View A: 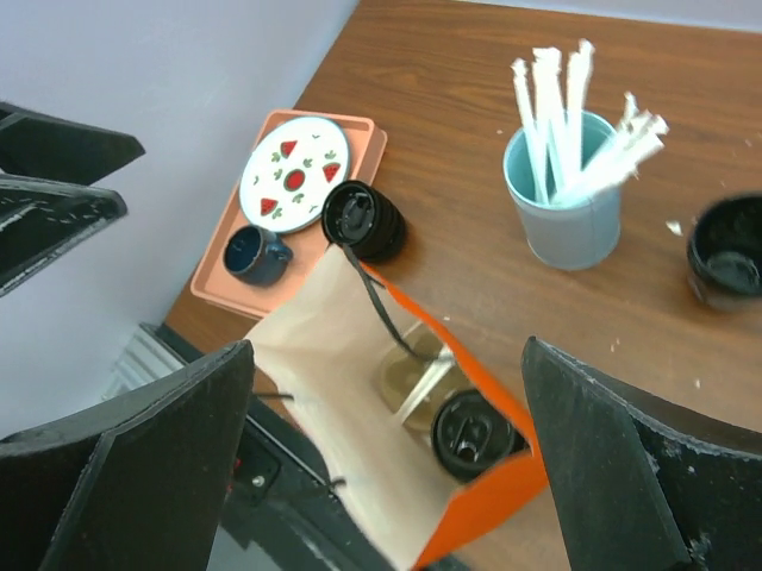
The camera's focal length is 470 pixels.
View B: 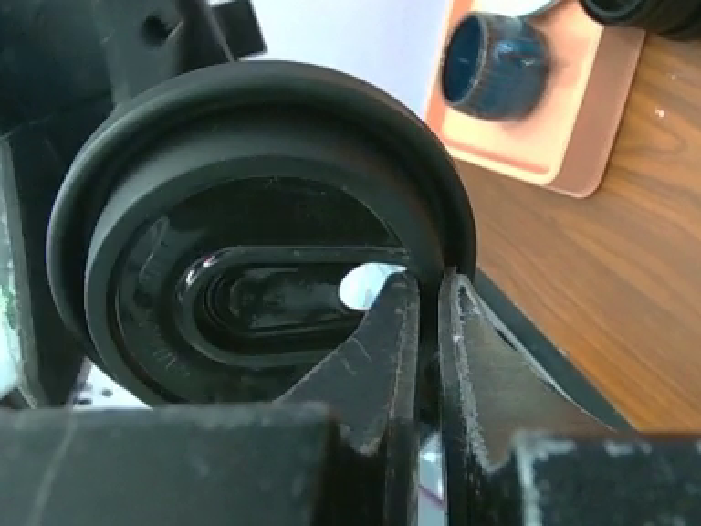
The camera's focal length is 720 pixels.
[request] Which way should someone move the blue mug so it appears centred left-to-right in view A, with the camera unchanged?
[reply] right
